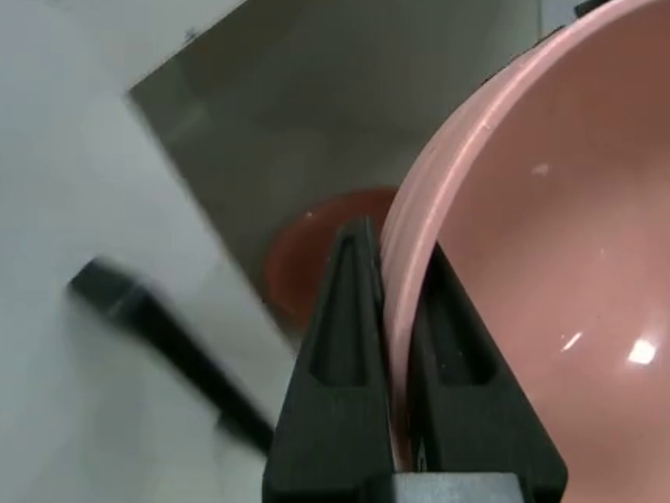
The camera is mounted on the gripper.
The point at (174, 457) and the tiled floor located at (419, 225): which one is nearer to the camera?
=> No tiled floor in this image
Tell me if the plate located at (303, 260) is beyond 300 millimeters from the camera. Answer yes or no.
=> Yes
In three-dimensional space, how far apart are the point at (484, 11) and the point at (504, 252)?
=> 378 millimeters
